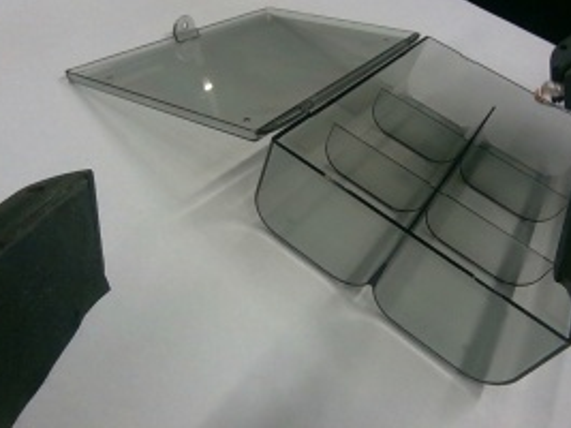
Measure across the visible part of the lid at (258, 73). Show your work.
True size: about 15.3 cm
Opposite edges: (103, 90), (388, 60)
Size in pixels = sqrt((388 - 103)^2 + (90 - 60)^2) = 287 px
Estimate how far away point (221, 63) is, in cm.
29.4
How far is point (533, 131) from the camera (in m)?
0.295
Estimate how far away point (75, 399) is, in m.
0.136
